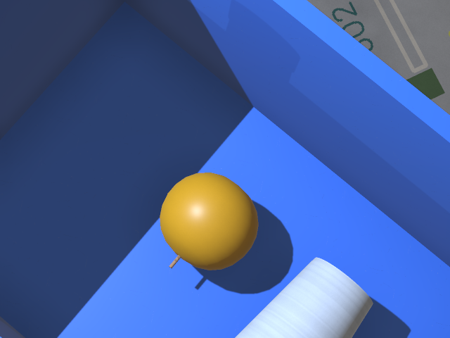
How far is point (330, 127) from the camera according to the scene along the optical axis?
2.483ft

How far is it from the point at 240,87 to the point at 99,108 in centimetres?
10.5

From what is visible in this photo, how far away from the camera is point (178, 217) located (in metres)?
0.766

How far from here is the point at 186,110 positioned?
2.767 feet

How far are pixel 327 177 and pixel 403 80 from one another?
0.218m

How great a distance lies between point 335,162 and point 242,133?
0.074 metres

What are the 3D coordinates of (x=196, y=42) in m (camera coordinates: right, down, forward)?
(-0.020, -0.090, 0.812)

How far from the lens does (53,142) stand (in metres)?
0.833

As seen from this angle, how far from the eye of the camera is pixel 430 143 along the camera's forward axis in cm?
64.7

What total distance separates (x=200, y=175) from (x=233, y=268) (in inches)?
3.23

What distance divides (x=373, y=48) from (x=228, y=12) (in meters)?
0.193

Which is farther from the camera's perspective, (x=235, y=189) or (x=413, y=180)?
(x=235, y=189)

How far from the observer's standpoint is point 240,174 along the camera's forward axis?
83.6 centimetres

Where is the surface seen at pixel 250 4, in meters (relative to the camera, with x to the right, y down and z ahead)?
(0.015, -0.096, 0.667)

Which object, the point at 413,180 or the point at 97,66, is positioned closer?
the point at 413,180

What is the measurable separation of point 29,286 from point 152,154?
0.130m

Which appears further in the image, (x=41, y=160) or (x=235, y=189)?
(x=41, y=160)

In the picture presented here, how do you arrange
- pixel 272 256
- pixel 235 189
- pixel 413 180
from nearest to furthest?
pixel 413 180 → pixel 235 189 → pixel 272 256

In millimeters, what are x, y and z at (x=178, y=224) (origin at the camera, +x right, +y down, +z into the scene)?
(-31, 37, 766)

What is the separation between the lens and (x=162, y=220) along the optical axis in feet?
2.561

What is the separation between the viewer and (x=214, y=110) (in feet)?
2.771

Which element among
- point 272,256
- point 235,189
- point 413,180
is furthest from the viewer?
point 272,256

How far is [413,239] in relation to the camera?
0.835 metres
